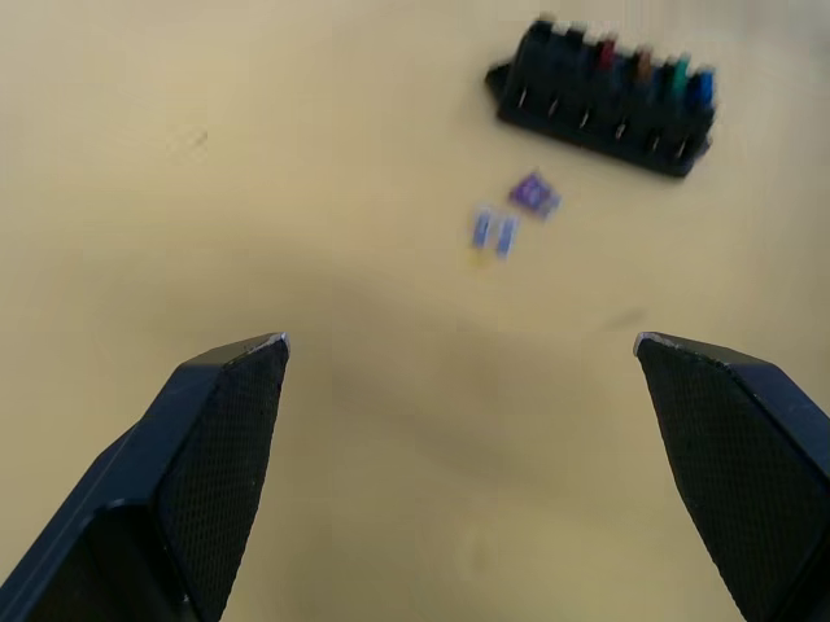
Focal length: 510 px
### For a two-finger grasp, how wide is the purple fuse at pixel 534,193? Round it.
2 centimetres

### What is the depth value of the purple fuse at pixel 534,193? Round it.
22 centimetres

